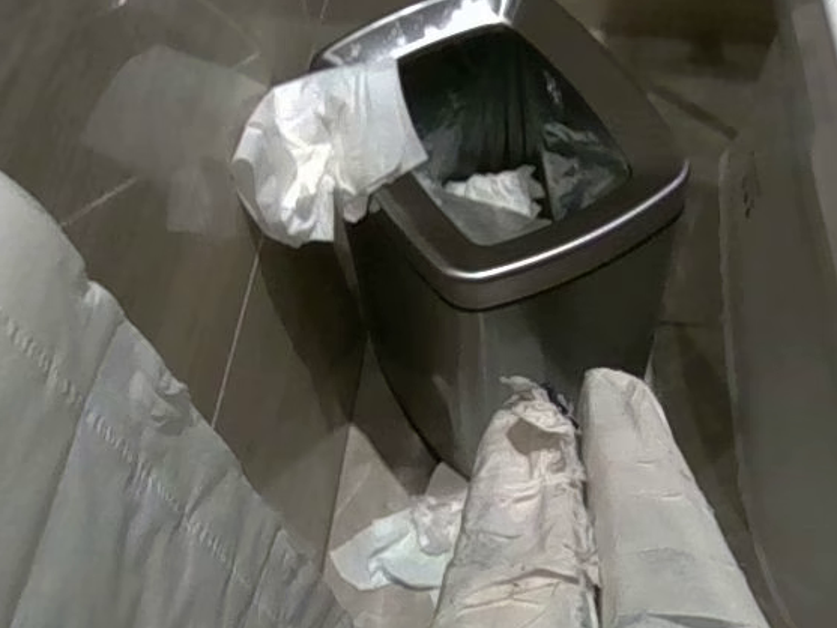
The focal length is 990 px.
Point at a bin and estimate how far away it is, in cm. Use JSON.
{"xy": [501, 295], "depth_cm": 55.1}
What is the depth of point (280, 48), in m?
0.585
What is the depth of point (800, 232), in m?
0.700
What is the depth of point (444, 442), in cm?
76.2
